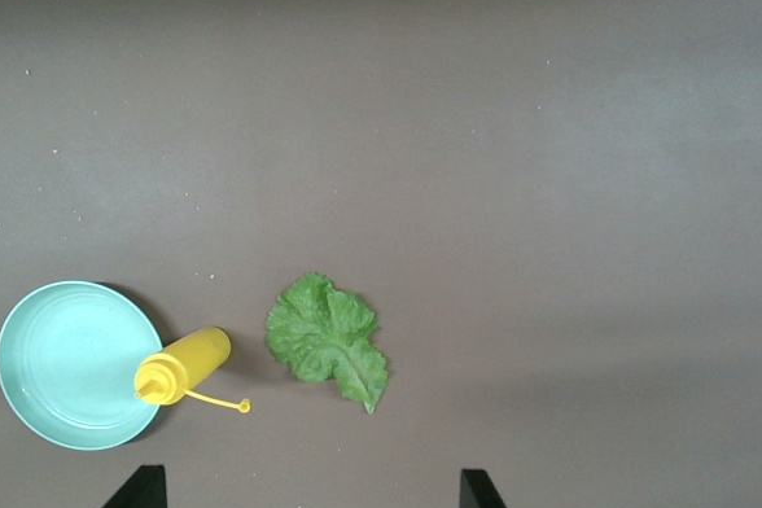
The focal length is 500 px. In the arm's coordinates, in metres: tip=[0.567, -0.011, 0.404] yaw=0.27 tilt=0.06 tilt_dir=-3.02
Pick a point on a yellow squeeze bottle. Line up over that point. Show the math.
Yellow squeeze bottle: pixel (167, 376)
Going straight down, the gripper lands at: (357, 314)
Error right in the image ≈ -0.159 m
Error up in the image ≈ -0.034 m
Image right, in the arm's axes = (cos(yaw), sin(yaw)) = (cos(0.27), sin(0.27)) = (0.964, 0.267)
Image up, in the arm's axes = (-sin(yaw), cos(yaw)) = (-0.267, 0.964)
Move = error right × image right + error up × image up = -0.159 × (0.964, 0.267) + (-0.034) × (-0.267, 0.964) = (-0.144, -0.075) m
Goal = tip + move = (0.567, -0.011) + (-0.144, -0.075) = (0.423, -0.086) m
Length of the move = √((-0.144)² + (-0.075)²) = 0.162 m
Lined up already (within 0.02 m)? 0.162 ≥ 0.02, so no
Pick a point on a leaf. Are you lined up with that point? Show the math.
Leaf: pixel (319, 324)
Going straight down, the gripper lands at: (357, 314)
Error right in the image ≈ -0.043 m
Error up in the image ≈ -0.012 m
Image right, in the arm's axes = (cos(yaw), sin(yaw)) = (cos(0.27), sin(0.27)) = (0.964, 0.267)
Image up, in the arm's axes = (-sin(yaw), cos(yaw)) = (-0.267, 0.964)
Move = error right × image right + error up × image up = -0.043 × (0.964, 0.267) + (-0.012) × (-0.267, 0.964) = (-0.038, -0.023) m
Goal = tip + move = (0.567, -0.011) + (-0.038, -0.023) = (0.529, -0.034) m
Length of the move = √((-0.038)² + (-0.023)²) = 0.044 m
Lined up (within 0.02 m)? 0.044 ≥ 0.02, so no
